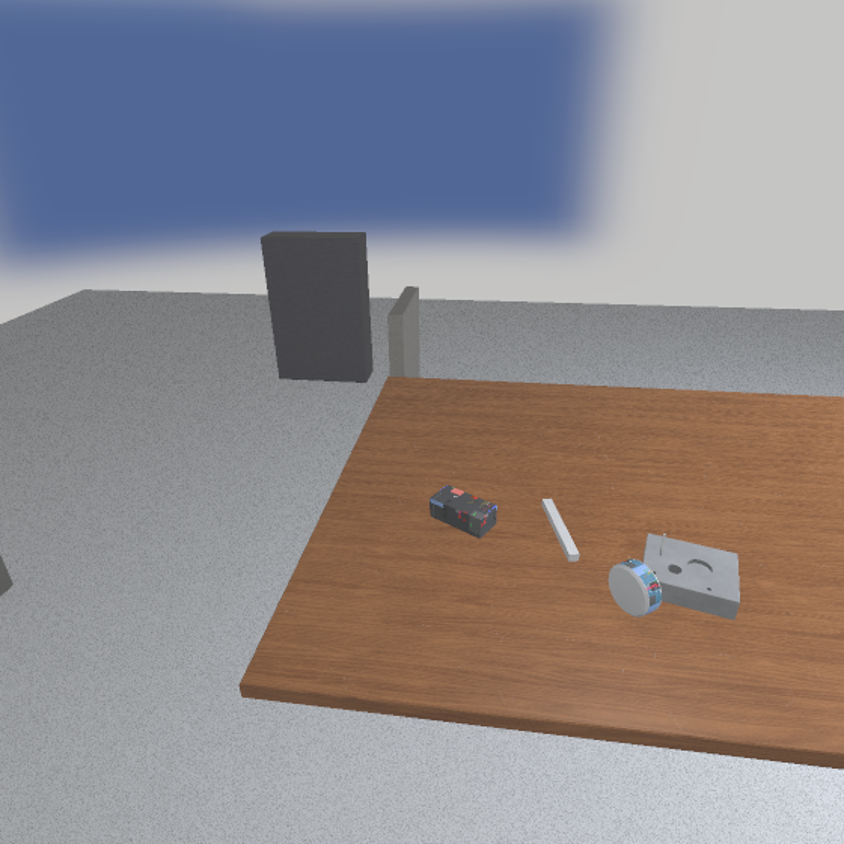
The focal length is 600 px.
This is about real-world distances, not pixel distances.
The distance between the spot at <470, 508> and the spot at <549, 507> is 17 centimetres.
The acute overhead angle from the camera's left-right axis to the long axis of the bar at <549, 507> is 84 degrees.
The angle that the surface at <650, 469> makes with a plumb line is 90 degrees.
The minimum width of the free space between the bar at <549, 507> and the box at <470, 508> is 11 centimetres.
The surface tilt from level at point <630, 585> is 89 degrees.
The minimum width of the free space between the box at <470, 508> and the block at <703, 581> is 27 centimetres.
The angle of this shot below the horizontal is 28 degrees.
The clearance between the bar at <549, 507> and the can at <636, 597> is 9 centimetres.
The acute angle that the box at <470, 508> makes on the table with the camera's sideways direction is 38 degrees.
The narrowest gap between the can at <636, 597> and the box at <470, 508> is 25 centimetres.
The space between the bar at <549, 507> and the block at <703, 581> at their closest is 11 centimetres.
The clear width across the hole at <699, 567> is 4 centimetres.
